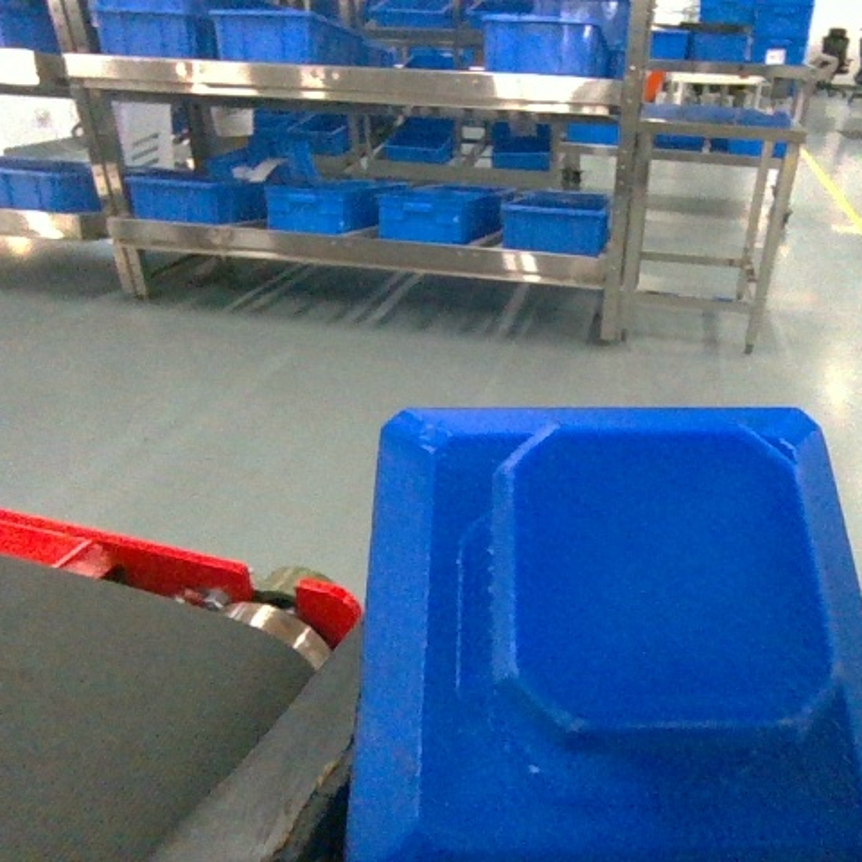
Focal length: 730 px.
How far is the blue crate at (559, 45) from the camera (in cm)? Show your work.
Physical size: about 38.5 cm
Opposite edges: (486, 41), (606, 49)
Apparent size = sqrt((606 - 486)^2 + (49 - 41)^2) = 120 px
Distance from the camera = focal length * physical size / apparent size = 730 * 38.5 / 120 = 234.2 cm
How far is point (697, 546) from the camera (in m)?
0.065
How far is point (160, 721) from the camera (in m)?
0.339
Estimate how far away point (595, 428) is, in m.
0.067
